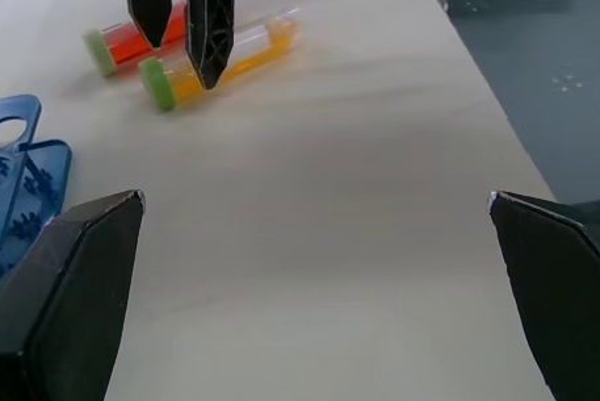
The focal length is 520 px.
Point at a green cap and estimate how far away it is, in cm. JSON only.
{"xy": [151, 69], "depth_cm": 33.4}
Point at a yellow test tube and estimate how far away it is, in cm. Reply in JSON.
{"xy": [263, 42], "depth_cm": 35.4}
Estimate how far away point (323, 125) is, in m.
0.313
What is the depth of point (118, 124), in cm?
35.0
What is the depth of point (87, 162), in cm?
33.0
